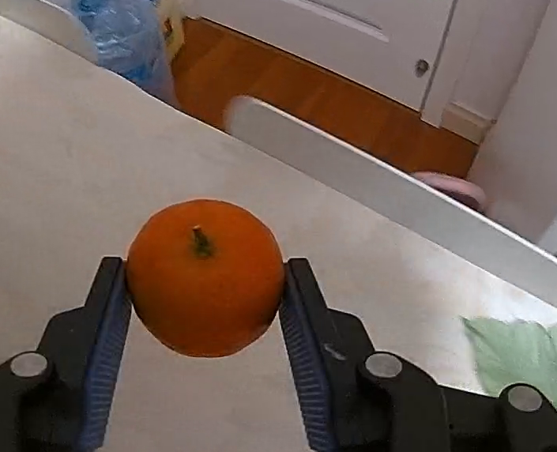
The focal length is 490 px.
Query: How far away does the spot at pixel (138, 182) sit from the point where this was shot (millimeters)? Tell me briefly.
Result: The distance from the camera to the spot at pixel (138, 182) is 224mm.
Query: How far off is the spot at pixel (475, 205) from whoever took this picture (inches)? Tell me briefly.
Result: From the viewpoint of this photo, the spot at pixel (475, 205) is 21.2in away.
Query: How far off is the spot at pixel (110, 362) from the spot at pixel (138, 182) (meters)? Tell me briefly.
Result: The Euclidean distance from the spot at pixel (138, 182) to the spot at pixel (110, 362) measures 0.146m.
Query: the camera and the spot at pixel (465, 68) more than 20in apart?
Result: yep
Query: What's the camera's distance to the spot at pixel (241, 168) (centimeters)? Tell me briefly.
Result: The spot at pixel (241, 168) has a depth from the camera of 22.9cm.
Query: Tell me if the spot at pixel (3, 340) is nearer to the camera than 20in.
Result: yep
